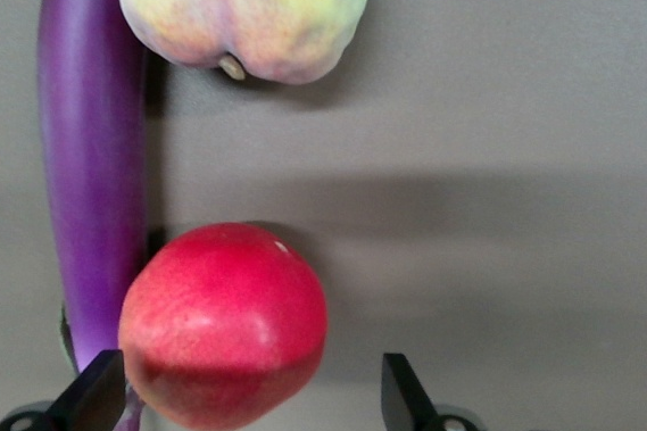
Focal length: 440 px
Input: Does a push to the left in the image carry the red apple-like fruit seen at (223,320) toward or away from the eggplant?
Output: toward
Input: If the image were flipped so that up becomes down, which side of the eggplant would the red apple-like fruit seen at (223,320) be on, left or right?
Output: right
